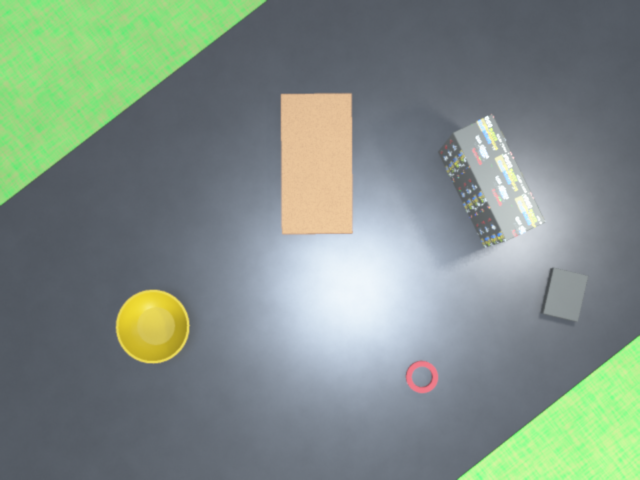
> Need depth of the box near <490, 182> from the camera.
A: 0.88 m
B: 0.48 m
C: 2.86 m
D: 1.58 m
D: 1.58 m
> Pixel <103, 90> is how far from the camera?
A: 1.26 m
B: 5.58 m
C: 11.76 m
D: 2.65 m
D: 2.65 m
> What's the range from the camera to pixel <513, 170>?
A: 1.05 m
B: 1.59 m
B: 1.59 m
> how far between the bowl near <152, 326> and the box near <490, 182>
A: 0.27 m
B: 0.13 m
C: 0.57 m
C: 0.57 m
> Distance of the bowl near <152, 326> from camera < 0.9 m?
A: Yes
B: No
B: No
